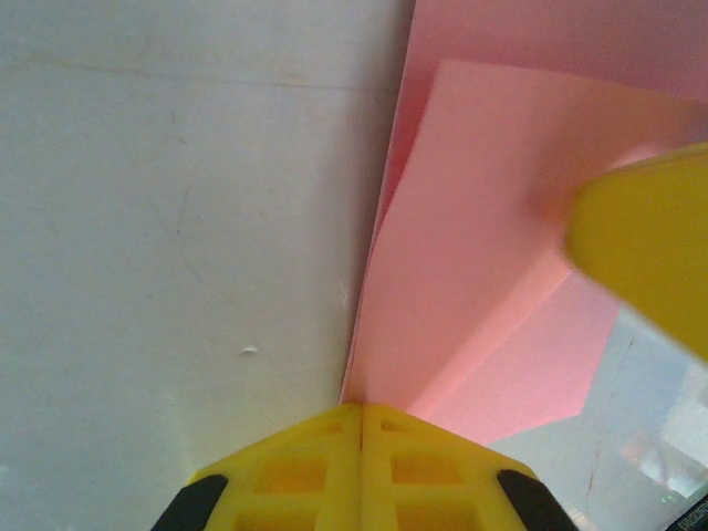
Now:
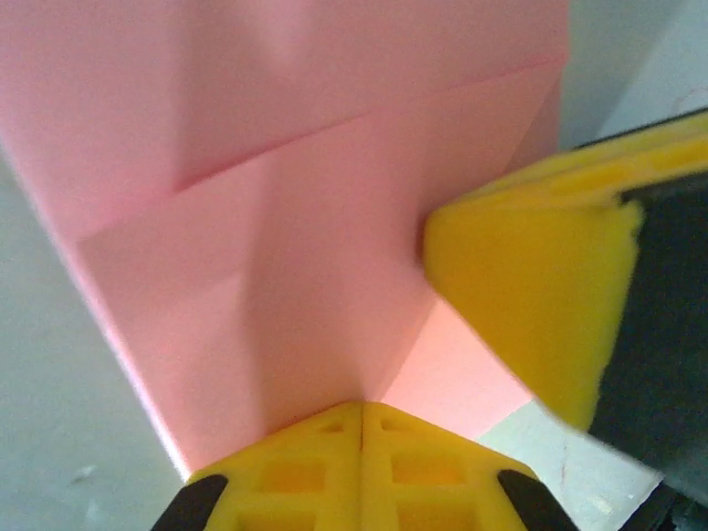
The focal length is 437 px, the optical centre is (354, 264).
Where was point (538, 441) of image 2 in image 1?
[575, 442]
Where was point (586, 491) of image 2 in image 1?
[604, 513]
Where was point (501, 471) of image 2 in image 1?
on the gripper
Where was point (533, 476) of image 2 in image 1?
on the gripper
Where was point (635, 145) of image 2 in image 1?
out of view
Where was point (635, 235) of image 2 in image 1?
out of view
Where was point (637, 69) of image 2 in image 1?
out of view
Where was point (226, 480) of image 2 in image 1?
on the gripper
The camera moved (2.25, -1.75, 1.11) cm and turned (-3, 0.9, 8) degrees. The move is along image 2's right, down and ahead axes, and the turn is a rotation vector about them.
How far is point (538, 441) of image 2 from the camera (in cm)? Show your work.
Match in image 1: (575, 442)
Lens distortion: small
Corrected for the turn = (575, 442) rotated by (3, -0.9, -8) degrees = (583, 384)
Parallax in y = 384 - 441 = -57 px
Pixels from centre = 384 - 264 = 120 px
Depth = (focal length * move down - pixels from centre * move ahead) / parallax = (437 * (-1.75) - 120 * 1.11) / (-57) = (-764.75 - 133.2) / (-57) = -897.95 / (-57) = 15.8 cm
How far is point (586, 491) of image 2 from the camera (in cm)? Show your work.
Match in image 1: (604, 513)
Lens distortion: small
Corrected for the turn = (604, 513) rotated by (3, -0.9, -8) degrees = (618, 447)
Parallax in y = 447 - 491 = -44 px
Pixels from centre = 447 - 264 = 183 px
Depth = (focal length * move down - pixels from centre * move ahead) / parallax = (437 * (-1.75) - 183 * 1.11) / (-44) = (-764.75 - 203.13) / (-44) = -967.88 / (-44) = 22.0 cm
